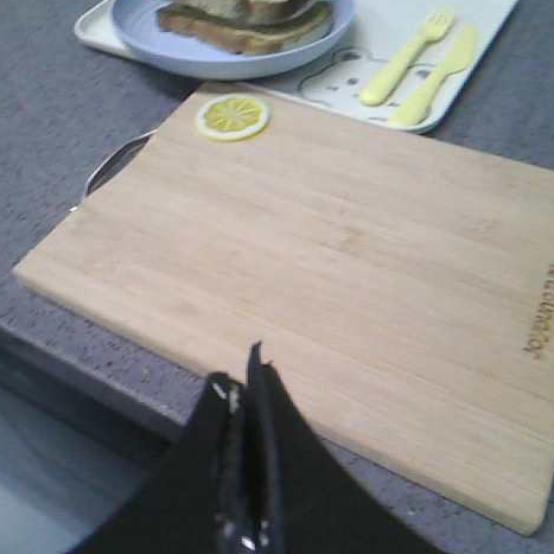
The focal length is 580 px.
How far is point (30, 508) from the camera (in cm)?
112.9
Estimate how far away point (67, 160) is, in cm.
48.0
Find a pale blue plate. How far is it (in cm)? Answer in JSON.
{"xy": [134, 32], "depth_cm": 55.3}
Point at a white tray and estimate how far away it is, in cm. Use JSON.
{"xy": [393, 11], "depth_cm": 58.4}
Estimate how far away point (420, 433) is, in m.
0.291
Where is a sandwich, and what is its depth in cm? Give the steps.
Pixel: (242, 19)
Endpoints: (158, 20), (331, 20)
Span in the image = 331 - 158 = 173 px
Actual span ≈ 16.0 cm
Distance from the camera = focal length * actual span / span in the image = 580 * 16.0 / 173 = 53.6 cm
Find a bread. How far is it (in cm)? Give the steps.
Pixel: (255, 40)
Endpoints: (168, 30), (329, 27)
Span in the image = sqrt((329 - 168)^2 + (30 - 27)^2) = 161 px
Actual span ≈ 14.9 cm
Distance from the camera = focal length * actual span / span in the image = 580 * 14.9 / 161 = 53.7 cm
